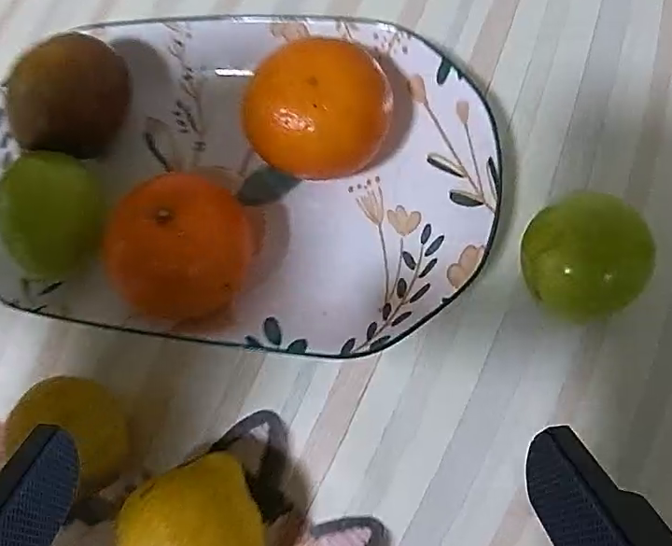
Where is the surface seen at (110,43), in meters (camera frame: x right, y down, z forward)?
(-0.119, -0.124, 0.276)

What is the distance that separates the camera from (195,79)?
281 mm

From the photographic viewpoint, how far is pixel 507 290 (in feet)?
0.838

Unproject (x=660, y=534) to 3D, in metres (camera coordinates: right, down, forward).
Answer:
(0.051, 0.041, 0.073)

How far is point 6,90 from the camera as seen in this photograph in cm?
23.5

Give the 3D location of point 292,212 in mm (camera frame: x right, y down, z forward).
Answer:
(-20, -28, 264)

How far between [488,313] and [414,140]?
3.38 inches

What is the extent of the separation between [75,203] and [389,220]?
0.139m

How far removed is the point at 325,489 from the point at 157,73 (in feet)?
0.735

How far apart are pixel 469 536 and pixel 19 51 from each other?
1.243 feet

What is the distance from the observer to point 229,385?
0.261 metres

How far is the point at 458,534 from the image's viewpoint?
0.780 ft

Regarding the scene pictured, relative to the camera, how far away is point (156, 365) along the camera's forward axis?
0.266 meters

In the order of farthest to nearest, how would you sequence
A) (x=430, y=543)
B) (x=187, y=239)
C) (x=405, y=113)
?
1. (x=405, y=113)
2. (x=430, y=543)
3. (x=187, y=239)

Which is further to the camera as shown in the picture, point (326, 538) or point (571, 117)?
point (571, 117)

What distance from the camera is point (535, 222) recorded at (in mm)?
229

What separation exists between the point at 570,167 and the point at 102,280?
0.233m

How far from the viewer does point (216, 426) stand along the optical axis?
0.257m

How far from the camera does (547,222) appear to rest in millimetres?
220

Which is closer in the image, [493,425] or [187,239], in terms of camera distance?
[187,239]

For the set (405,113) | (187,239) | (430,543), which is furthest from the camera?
(405,113)

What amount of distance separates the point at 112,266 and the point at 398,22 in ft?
0.627

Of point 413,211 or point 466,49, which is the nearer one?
point 413,211
